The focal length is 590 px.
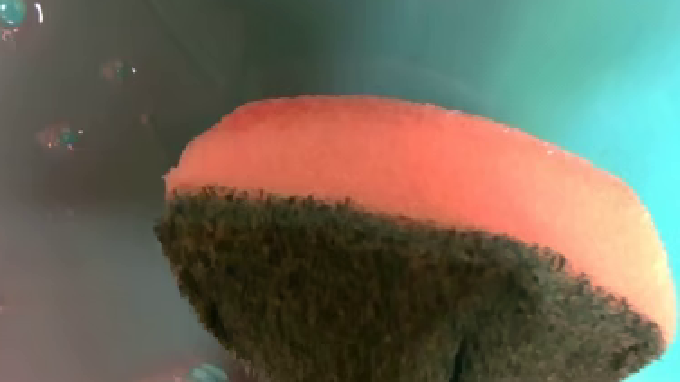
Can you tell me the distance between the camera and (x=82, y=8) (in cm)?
9.9

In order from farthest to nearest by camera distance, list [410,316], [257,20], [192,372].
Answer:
[192,372] > [257,20] > [410,316]

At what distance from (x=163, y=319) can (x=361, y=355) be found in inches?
2.53

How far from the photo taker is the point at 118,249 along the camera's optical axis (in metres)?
0.112

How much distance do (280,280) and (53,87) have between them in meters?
0.062

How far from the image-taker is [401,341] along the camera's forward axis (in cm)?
6.5

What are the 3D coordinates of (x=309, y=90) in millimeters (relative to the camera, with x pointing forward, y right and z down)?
(103, -5, -17)

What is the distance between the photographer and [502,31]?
0.332 feet

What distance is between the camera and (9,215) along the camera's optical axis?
110mm

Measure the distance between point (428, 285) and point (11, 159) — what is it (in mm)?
82

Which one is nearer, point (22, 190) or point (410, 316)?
point (410, 316)

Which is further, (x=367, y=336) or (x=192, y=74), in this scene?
(x=192, y=74)

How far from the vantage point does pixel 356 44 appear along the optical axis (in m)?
0.101

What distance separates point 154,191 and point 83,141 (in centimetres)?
1.5

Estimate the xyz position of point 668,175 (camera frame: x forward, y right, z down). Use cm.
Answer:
(10.9, 6.2, -0.3)

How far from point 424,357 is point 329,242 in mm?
17

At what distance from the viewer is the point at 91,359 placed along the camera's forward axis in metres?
0.119

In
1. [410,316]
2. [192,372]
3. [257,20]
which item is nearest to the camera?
[410,316]

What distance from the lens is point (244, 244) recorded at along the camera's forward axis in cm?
6.6

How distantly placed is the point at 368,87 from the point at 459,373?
54 millimetres

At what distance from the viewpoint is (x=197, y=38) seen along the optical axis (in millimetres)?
100

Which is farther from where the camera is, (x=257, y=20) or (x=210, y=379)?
(x=210, y=379)

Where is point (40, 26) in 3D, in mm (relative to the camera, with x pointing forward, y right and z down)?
(100, -49, -27)
